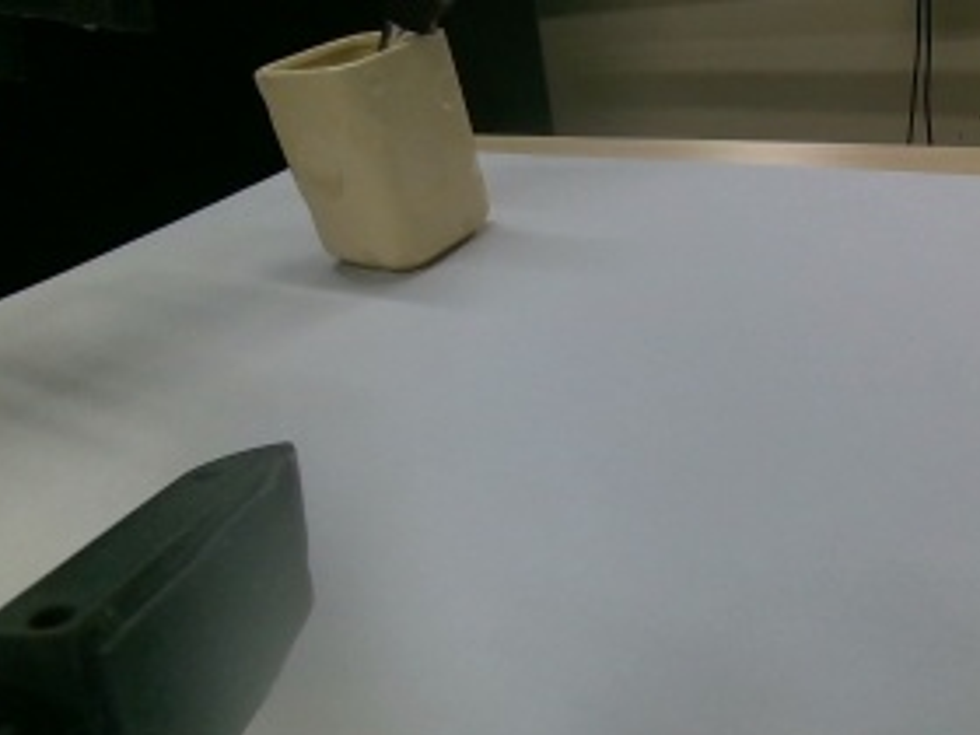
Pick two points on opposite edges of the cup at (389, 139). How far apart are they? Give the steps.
Physical size ≈ 9.7 cm
Edge pixels: (295, 180), (462, 108)
Size in pixels = sqrt((462 - 295)^2 + (180 - 108)^2) = 182 px
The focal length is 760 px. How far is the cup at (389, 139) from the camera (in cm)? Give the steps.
Depth = focal length * physical size / size in pixels = 760 * 9.7 / 182 = 40.5 cm
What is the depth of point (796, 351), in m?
0.288
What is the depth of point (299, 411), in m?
0.318
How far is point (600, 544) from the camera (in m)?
0.225
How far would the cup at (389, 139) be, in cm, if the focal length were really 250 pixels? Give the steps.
Depth = focal length * physical size / size in pixels = 250 * 9.7 / 182 = 13.3 cm
